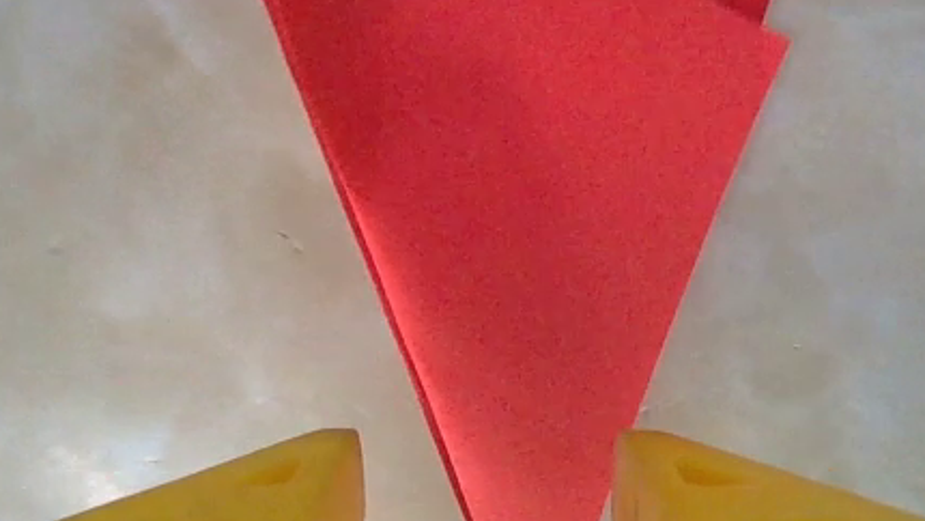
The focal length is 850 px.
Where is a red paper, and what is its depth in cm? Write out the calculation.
Position in the image: (534, 106)
Edge pixels: (367, 255), (760, 102)
Size in the image = sqrt((760 - 367)^2 + (255 - 102)^2) = 422 px
Real size ≈ 6.5 cm
Distance = focal length * real size / size in the image = 850 * 6.5 / 422 = 13.1 cm
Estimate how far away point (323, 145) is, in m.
0.14
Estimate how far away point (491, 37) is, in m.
0.13
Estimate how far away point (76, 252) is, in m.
0.14
